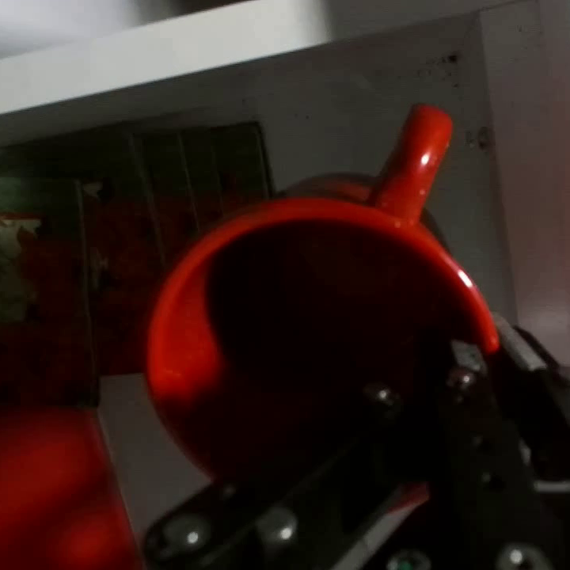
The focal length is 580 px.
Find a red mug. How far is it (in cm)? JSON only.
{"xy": [304, 294], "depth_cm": 21.0}
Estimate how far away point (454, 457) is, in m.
0.094
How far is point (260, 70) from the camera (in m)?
0.213
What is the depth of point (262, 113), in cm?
28.3
